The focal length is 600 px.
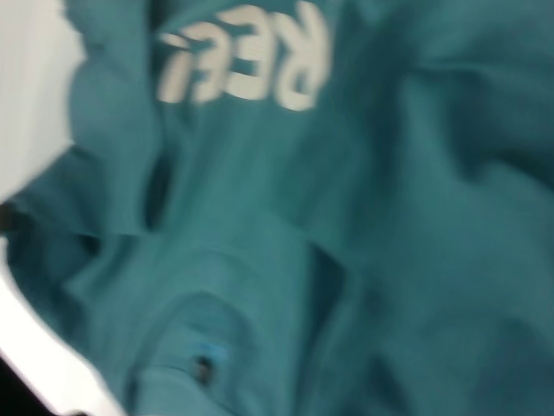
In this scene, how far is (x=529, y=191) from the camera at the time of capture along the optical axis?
0.182 meters

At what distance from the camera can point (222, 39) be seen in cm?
34.8

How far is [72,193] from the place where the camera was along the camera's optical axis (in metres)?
0.463

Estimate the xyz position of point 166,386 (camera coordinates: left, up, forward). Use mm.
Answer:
(66, -106, 363)

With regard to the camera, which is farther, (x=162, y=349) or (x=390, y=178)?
(x=162, y=349)

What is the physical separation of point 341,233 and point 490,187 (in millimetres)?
72

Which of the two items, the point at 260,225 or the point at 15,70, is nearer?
the point at 260,225

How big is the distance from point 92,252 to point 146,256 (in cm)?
8.9

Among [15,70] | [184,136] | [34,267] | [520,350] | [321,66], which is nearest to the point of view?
[520,350]

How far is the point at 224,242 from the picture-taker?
331 mm

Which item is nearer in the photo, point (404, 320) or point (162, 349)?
point (404, 320)

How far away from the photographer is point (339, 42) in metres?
0.246

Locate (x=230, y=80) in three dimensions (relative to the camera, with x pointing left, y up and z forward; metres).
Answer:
(0.027, 0.072, 0.341)

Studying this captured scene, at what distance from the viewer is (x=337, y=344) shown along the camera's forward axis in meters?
0.256

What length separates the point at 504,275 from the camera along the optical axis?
0.640 ft

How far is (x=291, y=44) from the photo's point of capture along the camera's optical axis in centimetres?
30.2

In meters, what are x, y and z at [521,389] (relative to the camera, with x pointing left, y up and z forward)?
(-0.078, -0.057, 0.196)

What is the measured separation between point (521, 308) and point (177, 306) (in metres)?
0.218

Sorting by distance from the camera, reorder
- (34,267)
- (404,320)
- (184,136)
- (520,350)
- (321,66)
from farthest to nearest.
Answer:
(34,267) → (184,136) → (321,66) → (404,320) → (520,350)

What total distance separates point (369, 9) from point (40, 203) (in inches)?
13.08

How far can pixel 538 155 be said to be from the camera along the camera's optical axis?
0.625 ft

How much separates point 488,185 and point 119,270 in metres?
0.293

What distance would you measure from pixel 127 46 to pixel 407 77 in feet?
0.787
